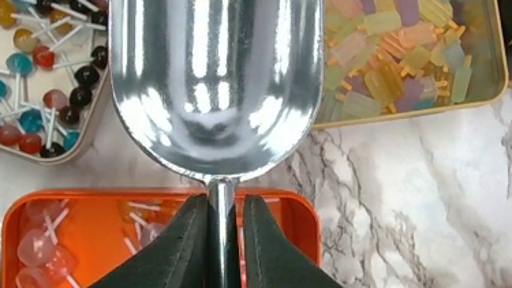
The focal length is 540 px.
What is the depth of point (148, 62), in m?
0.149
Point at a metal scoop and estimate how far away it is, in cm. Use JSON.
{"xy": [219, 47], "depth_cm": 15.4}
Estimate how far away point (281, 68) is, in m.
0.155
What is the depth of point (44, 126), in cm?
33.8
